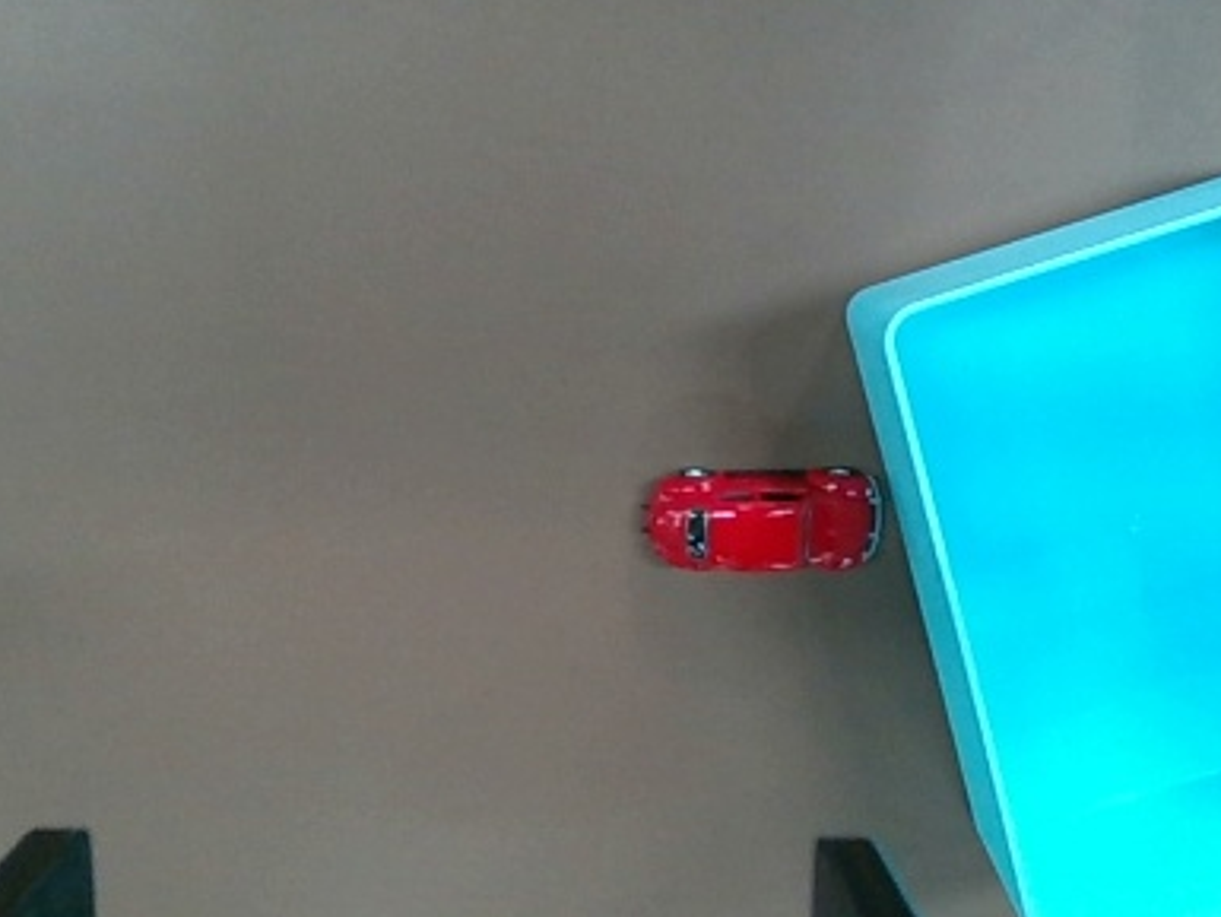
Operator: Across, is the red beetle toy bigger than 7 cm? Format: JSON
Robot: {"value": false}
Operator: Report the point-to-point distance between the blue box located at (x=1206, y=442) and the red beetle toy located at (x=711, y=521). Answer in centimetres. A rough figure will do. Format: JSON
Robot: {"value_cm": 25}
Operator: Okay, and how long is the red beetle toy (centimetres)? A rough figure will do. Format: JSON
Robot: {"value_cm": 11}
Operator: Looking at this photo, what's the depth of the blue box (centimetres)? A rough figure will do. Format: JSON
Robot: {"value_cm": 59}
